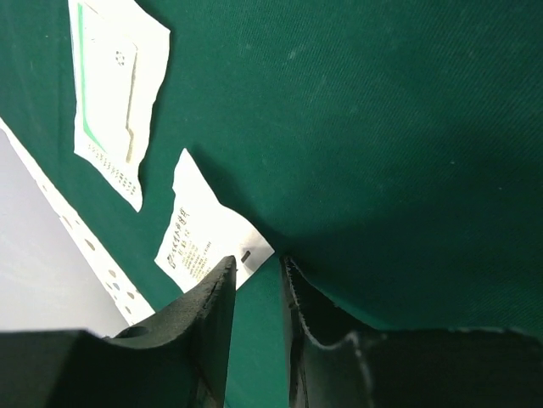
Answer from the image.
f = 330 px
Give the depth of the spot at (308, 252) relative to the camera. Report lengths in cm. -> 13.2
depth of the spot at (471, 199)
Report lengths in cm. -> 8.3
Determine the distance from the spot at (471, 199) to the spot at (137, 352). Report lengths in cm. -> 8.2
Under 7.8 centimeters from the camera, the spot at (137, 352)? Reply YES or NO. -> YES
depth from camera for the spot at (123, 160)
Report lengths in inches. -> 7.4
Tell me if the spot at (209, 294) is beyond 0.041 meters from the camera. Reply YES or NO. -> YES
